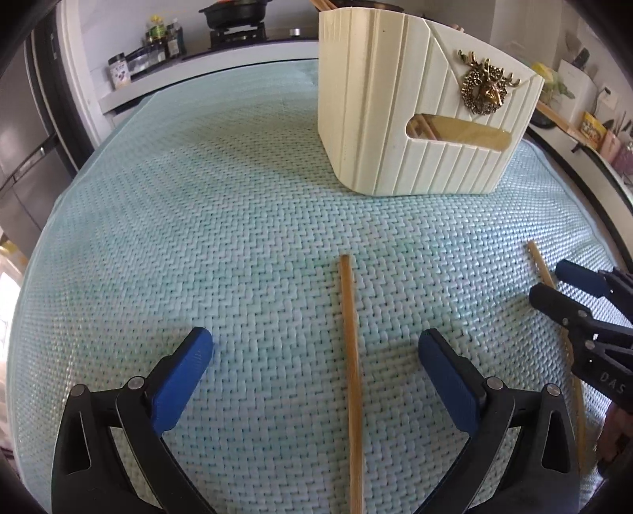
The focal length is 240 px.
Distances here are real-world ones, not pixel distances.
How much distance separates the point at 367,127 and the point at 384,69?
1.48 inches

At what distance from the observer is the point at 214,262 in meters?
0.14

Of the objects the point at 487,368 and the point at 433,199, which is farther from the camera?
the point at 433,199

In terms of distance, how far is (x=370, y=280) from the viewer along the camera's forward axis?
0.421ft

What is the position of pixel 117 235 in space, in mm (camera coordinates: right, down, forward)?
(-158, -21, 149)

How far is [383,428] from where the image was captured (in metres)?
0.09

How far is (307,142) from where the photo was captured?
0.21 metres

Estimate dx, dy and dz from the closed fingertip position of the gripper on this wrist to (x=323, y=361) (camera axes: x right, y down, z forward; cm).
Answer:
(0.4, 1.1, -2.5)

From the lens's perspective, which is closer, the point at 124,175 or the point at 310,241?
the point at 310,241

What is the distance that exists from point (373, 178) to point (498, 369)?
0.461 ft

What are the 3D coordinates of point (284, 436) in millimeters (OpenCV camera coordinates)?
(-13, 76, 85)

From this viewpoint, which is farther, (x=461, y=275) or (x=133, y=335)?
(x=461, y=275)

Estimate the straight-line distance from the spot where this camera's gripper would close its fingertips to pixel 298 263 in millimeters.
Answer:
35

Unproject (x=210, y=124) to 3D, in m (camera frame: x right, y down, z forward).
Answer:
(-0.126, -0.167, 0.245)

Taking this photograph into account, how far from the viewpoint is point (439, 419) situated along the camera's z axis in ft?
0.28

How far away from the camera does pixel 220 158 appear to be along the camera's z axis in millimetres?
198

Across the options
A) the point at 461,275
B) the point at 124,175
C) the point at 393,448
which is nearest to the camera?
the point at 393,448

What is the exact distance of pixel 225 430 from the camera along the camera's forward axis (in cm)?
8.5

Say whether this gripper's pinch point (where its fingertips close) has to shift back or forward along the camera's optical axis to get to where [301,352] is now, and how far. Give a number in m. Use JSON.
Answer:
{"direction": "back", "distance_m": 0.023}

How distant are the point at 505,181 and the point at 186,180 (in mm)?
319

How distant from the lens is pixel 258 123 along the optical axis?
0.24 meters

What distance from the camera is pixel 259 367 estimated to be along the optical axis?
103 millimetres

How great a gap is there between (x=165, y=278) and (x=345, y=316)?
107mm

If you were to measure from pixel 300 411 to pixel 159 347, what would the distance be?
3.15 inches

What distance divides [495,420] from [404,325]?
0.232 ft

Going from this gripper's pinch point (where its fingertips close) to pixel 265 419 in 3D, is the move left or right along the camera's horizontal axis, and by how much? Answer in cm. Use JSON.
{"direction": "left", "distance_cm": 2.1}

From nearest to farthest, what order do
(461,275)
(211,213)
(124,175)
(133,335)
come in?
1. (133,335)
2. (461,275)
3. (211,213)
4. (124,175)
